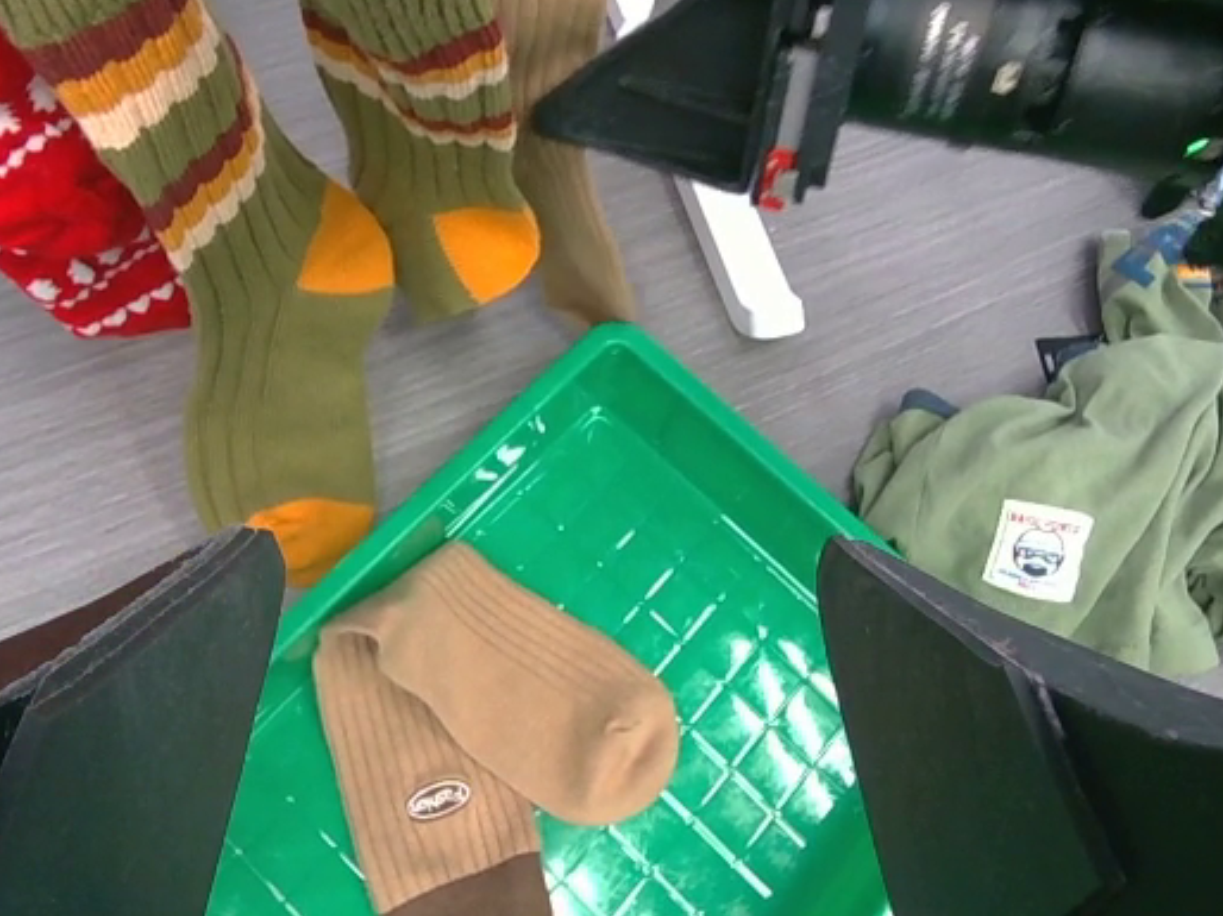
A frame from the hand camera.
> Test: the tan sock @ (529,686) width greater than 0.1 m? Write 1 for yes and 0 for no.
0
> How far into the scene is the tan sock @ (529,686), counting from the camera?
40.4 cm
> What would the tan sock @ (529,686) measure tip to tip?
14.2 cm
